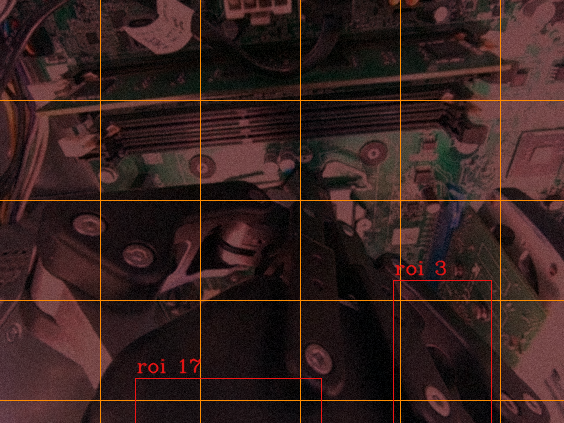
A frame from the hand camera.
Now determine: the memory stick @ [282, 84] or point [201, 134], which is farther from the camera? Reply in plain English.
It would be point [201, 134].
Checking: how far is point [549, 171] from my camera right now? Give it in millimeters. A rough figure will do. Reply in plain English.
Point [549, 171] sits about 156mm away.
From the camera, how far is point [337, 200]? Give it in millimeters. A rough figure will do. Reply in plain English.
I'd estimate 162mm.
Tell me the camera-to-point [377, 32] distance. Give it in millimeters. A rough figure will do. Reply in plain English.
Approximately 120mm.
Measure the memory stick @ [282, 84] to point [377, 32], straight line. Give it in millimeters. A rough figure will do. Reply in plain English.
It's about 49mm.
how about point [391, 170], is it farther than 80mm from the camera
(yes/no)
Yes
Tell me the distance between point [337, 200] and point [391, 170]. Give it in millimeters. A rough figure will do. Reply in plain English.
approx 28mm
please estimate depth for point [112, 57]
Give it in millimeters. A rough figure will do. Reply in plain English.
Point [112, 57] sits about 128mm away.
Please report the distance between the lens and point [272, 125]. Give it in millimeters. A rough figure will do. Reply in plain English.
138mm from the camera.
